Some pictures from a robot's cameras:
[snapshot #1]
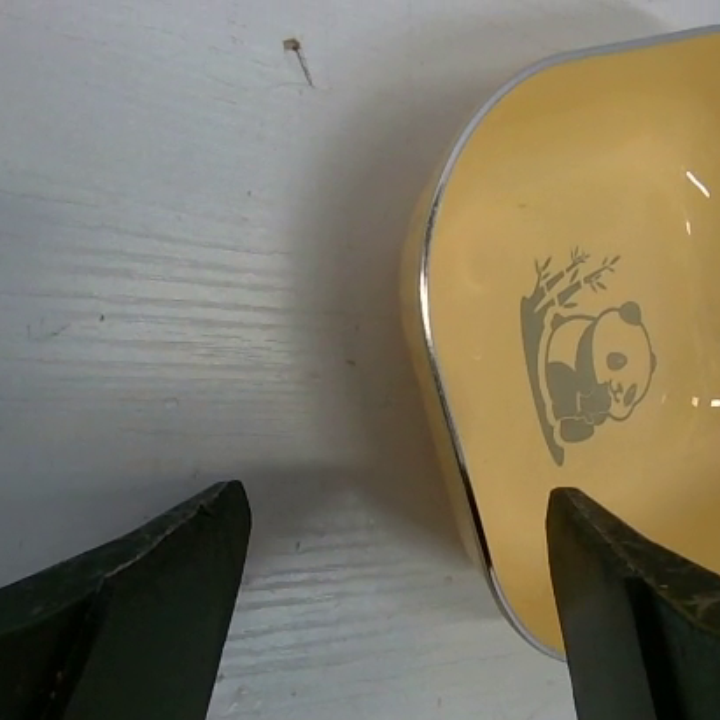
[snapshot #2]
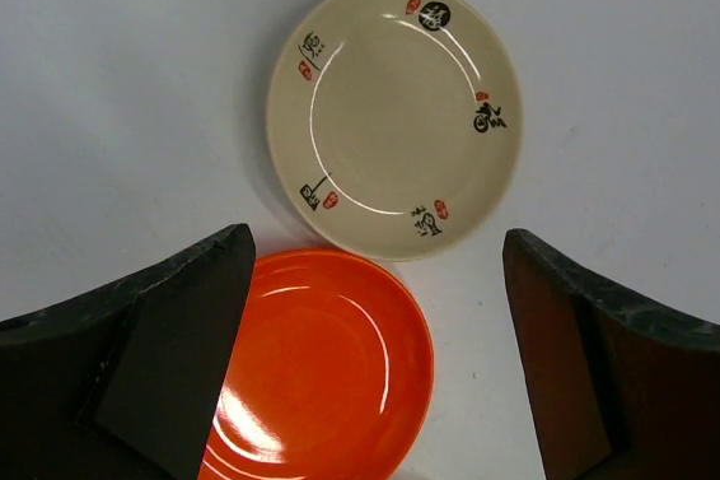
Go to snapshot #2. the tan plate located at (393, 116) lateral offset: Right 0.004 metres
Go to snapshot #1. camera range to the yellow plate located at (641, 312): 0.200 metres
